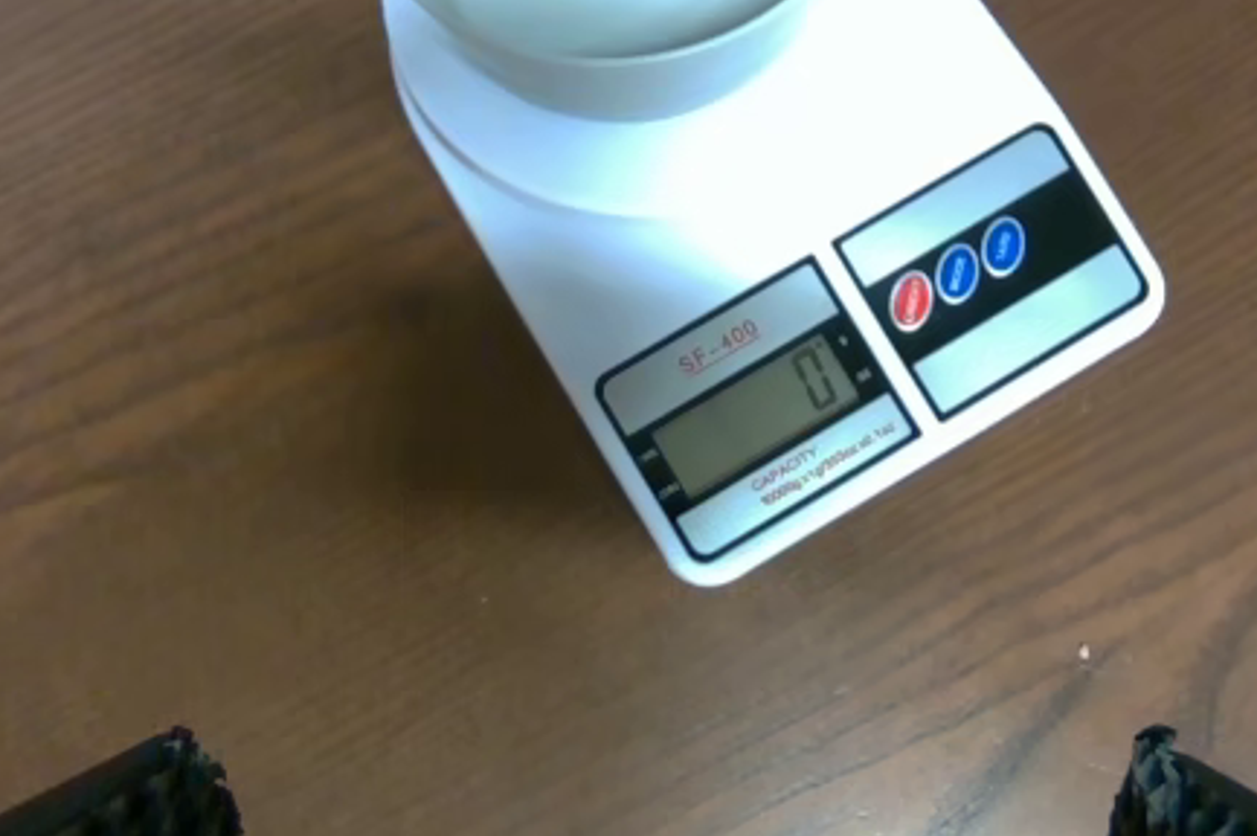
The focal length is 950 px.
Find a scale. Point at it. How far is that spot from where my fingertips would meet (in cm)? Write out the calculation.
Where the fingertips would meet: at (665, 805), depth ~ 9.5 cm
Scale: at (820, 265), depth ~ 24.6 cm
Ahead = object depth - fingertip depth = 24.6 - 9.5 = 15.1 cm
Right of the fingertips ~ 3.9 cm
Down from the fingertips ~ -8.8 cm
Straight-line distance = sqrt(ahead**2 + right**2 + down**2) = sqrt(15.1**2 + 3.9**2 + (-8.8)**2) = 17.9 cm
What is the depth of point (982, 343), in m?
0.25
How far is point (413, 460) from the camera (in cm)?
26.5
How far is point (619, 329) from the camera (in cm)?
24.5
